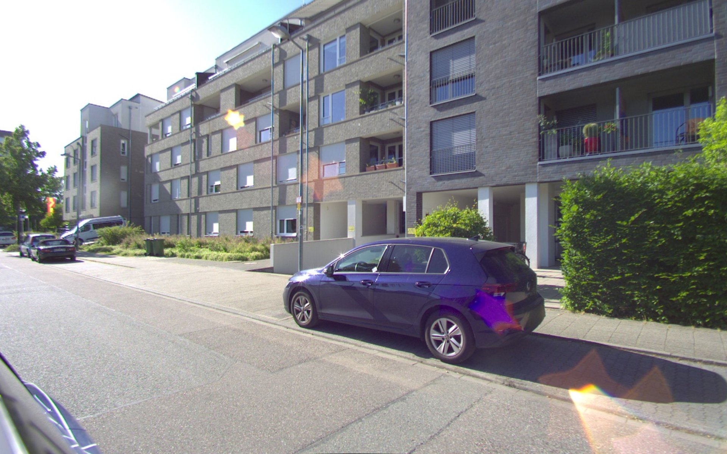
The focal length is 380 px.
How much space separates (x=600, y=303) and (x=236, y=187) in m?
24.0

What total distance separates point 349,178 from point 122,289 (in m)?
11.3

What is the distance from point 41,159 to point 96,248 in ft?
27.9

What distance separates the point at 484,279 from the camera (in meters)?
4.31

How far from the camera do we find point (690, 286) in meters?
5.92

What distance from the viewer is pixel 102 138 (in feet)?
135

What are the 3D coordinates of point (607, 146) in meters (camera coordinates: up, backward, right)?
(2.43, -11.84, 7.83)

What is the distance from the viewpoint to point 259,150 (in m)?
24.7

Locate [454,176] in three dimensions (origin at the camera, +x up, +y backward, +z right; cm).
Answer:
(191, -1513, 386)

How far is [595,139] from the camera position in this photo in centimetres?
1210

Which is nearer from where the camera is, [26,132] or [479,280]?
[479,280]

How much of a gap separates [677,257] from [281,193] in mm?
19760

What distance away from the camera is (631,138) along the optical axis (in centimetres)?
1301

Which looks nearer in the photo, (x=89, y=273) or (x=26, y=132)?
(x=89, y=273)

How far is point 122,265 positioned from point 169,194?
15961mm

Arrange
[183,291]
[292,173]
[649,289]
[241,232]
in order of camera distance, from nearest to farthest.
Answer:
[649,289], [183,291], [292,173], [241,232]

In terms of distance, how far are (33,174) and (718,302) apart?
1608 inches

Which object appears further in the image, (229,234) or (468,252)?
(229,234)

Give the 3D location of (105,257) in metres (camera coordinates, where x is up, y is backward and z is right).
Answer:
(-2.10, -25.94, -17.36)

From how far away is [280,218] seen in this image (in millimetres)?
23444

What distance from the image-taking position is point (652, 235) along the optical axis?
20.5ft

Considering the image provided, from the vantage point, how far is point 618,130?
11.7 meters

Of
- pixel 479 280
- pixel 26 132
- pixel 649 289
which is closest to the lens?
pixel 479 280
